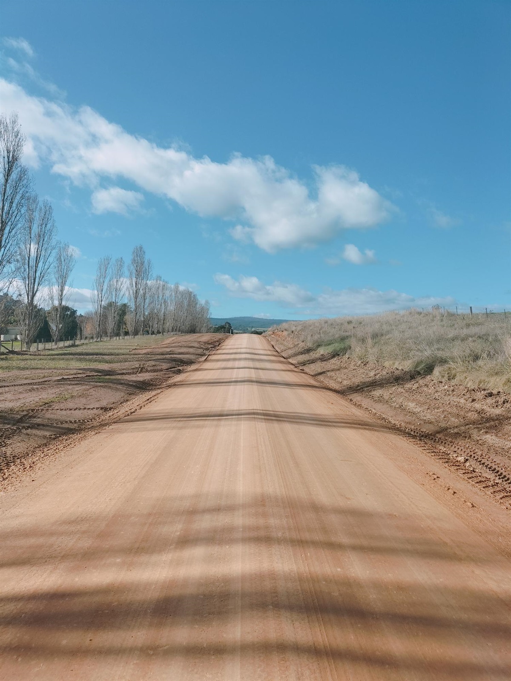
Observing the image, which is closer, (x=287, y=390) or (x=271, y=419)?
(x=271, y=419)

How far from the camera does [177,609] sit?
2.67 metres

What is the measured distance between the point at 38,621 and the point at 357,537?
2.49m

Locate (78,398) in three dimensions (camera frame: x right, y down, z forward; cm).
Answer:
(-457, 149, 1074)

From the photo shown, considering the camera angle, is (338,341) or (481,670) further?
(338,341)

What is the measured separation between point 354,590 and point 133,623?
4.86 ft

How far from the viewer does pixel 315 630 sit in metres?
2.53

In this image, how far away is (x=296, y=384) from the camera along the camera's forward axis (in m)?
13.7

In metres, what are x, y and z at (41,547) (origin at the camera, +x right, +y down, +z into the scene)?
(-1.77, 1.72, 3.46)

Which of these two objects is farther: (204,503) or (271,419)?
(271,419)

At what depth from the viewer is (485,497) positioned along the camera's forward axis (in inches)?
189

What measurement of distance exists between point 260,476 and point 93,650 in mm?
2905

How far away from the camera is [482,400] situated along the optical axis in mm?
8547

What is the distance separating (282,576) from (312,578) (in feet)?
0.73

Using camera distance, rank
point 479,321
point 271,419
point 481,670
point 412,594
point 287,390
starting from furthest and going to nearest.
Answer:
point 479,321 > point 287,390 > point 271,419 > point 412,594 > point 481,670

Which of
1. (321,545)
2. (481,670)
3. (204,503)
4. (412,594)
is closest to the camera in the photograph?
(481,670)

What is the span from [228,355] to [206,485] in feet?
71.0

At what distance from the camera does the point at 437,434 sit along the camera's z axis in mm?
7672

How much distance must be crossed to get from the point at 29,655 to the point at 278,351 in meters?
31.3

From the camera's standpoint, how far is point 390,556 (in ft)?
11.0

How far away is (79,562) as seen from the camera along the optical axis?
3.21 meters

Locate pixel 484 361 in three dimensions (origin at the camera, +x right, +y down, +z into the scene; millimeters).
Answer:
(5558, 501, 10109)

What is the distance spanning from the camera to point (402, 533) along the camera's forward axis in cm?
379
